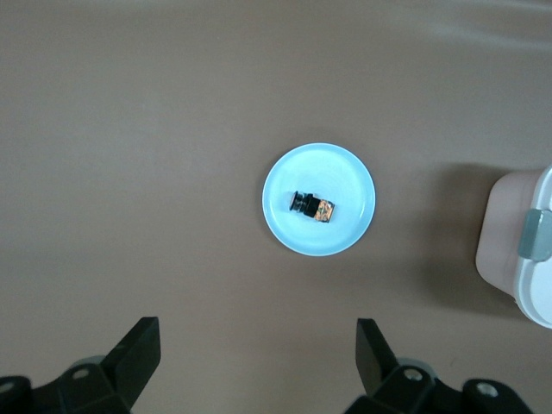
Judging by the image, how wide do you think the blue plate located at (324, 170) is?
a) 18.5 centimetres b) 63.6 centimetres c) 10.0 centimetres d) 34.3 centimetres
a

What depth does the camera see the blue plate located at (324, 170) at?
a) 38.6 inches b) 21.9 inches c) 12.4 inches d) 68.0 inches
b

